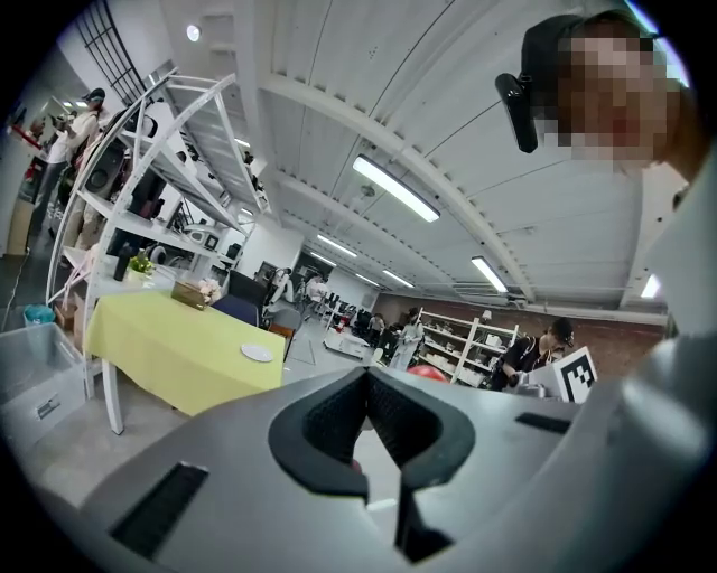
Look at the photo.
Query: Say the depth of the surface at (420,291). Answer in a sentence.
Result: The depth is 5.25 metres.
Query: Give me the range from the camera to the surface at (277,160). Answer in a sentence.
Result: I'd say 2.53 metres.
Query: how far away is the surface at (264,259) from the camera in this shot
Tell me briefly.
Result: Maybe 5.14 metres.
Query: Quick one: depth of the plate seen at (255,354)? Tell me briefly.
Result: Close to 0.67 metres.
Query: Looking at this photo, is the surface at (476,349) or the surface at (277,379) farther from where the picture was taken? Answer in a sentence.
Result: My answer is the surface at (476,349).
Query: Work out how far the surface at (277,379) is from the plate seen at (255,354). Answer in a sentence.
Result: I get 0.19 metres.
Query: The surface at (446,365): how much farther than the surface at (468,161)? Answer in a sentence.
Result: The surface at (446,365) is farther by 2.35 metres.
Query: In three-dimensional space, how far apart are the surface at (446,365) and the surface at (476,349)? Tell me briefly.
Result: Around 0.84 metres, point to point.
